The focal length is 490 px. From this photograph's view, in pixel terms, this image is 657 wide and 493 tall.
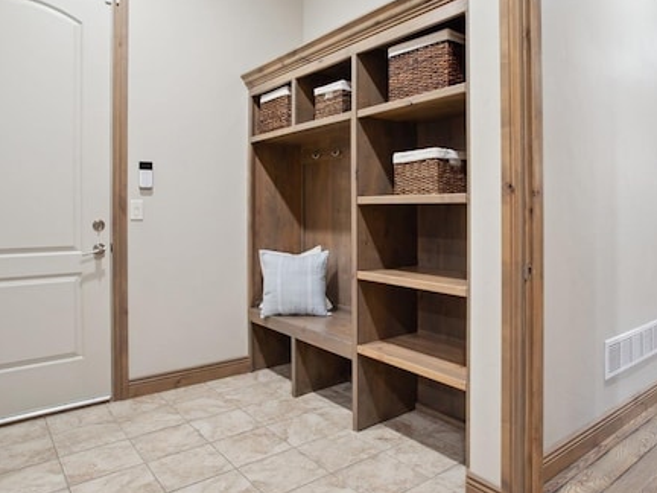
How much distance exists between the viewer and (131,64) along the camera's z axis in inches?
114

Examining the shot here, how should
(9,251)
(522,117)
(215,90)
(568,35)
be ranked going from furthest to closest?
1. (215,90)
2. (9,251)
3. (568,35)
4. (522,117)

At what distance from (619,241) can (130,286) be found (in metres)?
2.66

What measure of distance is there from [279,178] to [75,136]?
1.26 m

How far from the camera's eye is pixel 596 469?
1.99 meters

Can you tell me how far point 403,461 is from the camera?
215cm

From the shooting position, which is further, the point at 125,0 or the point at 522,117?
the point at 125,0

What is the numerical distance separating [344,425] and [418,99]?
5.36 feet

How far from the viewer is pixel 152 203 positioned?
3.02 m

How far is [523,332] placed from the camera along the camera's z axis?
63.7 inches

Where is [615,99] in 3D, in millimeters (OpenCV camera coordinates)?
(1355, -693, 2196)

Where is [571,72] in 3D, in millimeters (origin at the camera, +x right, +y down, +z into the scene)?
(998, -716, 1917)

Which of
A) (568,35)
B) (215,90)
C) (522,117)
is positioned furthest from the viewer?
(215,90)

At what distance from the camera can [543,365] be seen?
1.79m

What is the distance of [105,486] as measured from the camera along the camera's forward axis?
207 centimetres

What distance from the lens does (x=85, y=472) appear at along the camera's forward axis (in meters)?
2.18

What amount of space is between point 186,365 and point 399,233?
5.31ft

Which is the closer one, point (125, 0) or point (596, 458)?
point (596, 458)

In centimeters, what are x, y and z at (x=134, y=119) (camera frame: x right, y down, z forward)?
(-113, -75, 294)

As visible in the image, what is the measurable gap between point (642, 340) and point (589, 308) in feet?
2.12

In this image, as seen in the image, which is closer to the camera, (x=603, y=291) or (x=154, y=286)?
(x=603, y=291)

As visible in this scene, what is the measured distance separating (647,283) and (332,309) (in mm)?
1809

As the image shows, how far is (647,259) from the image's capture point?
2.49 meters
